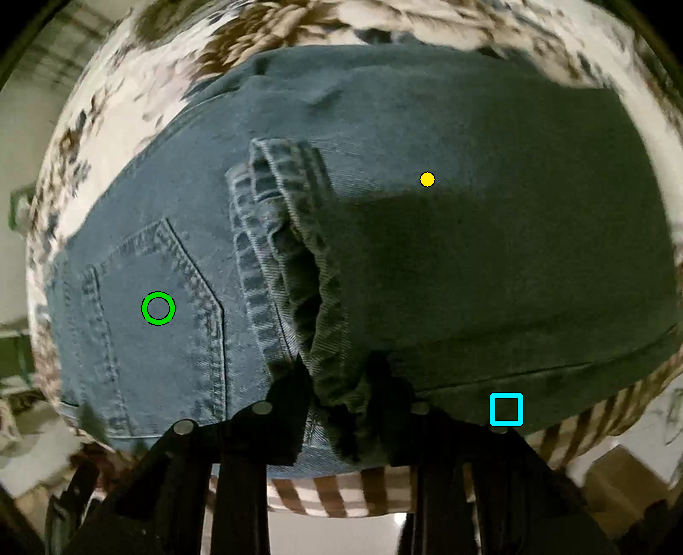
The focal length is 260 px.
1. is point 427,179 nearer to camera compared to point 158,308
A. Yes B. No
A.
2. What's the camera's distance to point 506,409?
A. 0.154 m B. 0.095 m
B.
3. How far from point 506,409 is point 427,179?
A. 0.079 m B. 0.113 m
B.
